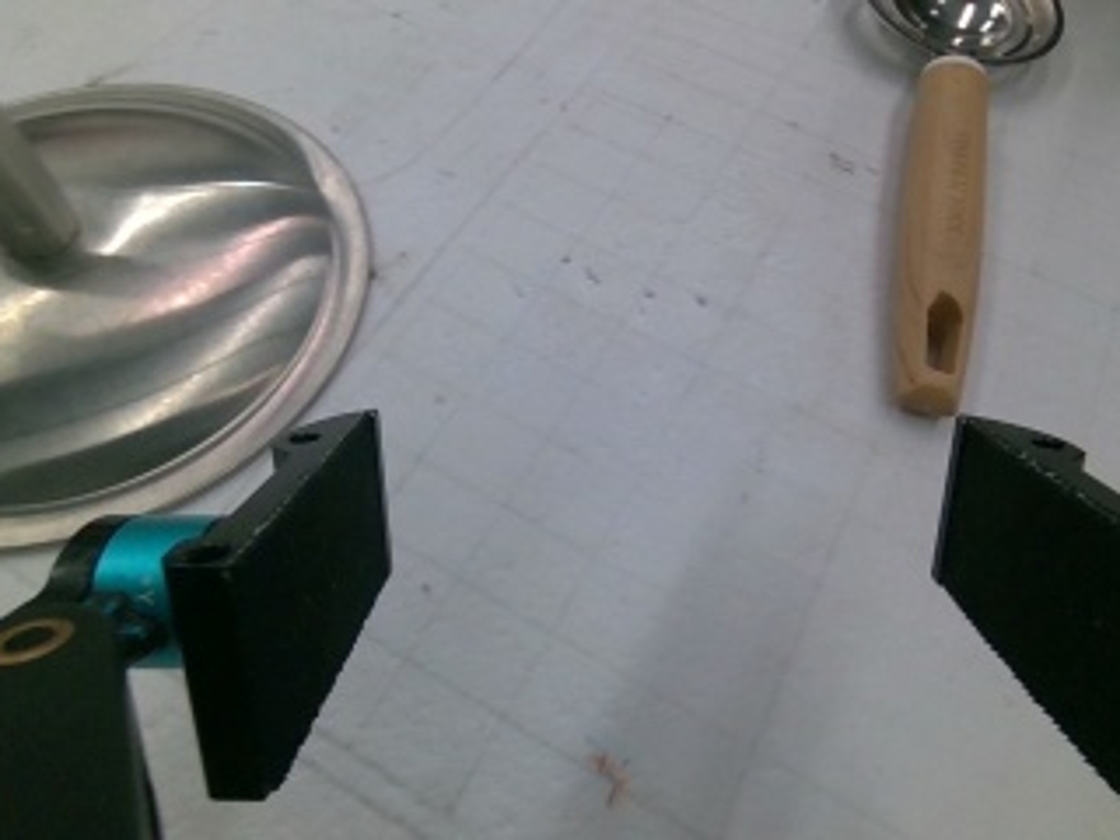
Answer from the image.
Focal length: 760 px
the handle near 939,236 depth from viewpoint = 20.1 cm
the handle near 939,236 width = 2.1 cm
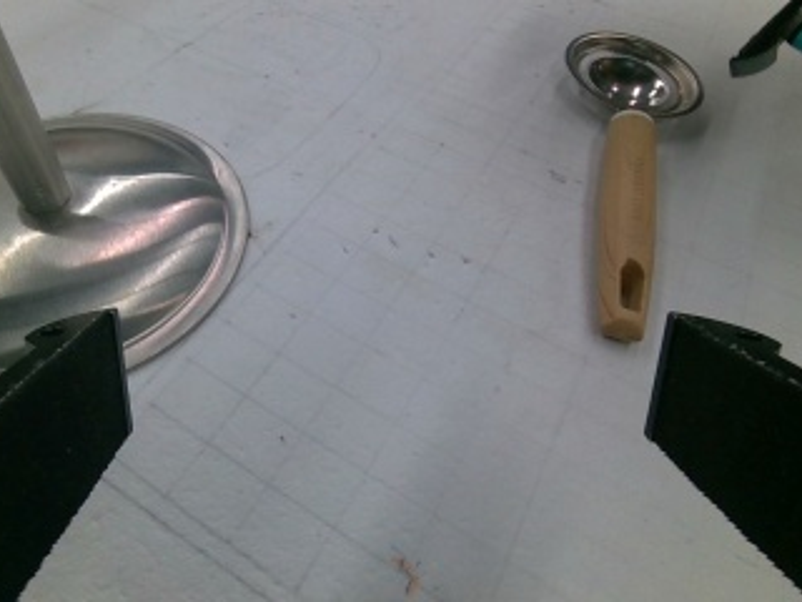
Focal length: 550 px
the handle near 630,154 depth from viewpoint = 23.7 cm
